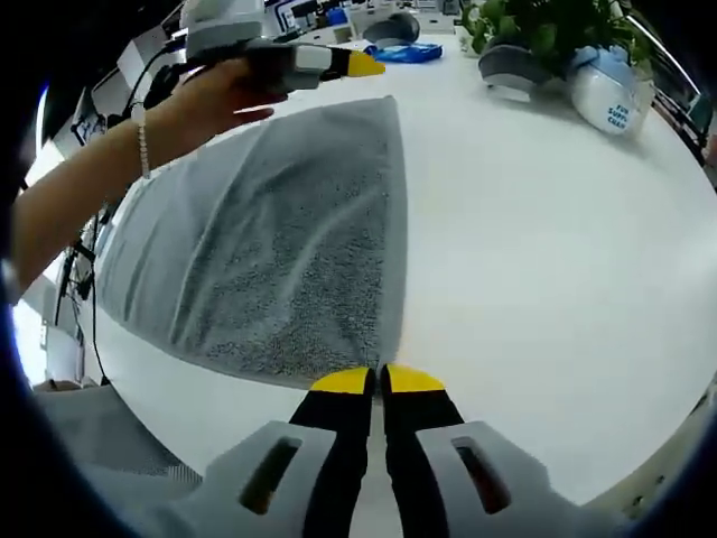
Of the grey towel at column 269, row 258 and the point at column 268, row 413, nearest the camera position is the point at column 268, row 413.
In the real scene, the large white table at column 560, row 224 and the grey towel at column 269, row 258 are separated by 23.0 centimeters, point to point.
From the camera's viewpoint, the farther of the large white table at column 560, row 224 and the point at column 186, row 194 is the point at column 186, row 194.
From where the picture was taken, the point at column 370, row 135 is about 22.3 centimeters away.
